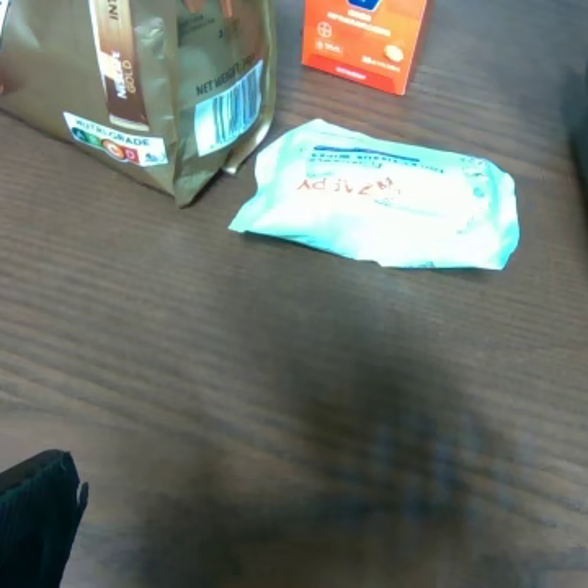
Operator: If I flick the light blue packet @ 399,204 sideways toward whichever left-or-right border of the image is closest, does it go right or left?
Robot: Right
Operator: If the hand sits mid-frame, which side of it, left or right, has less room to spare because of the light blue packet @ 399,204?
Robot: Right
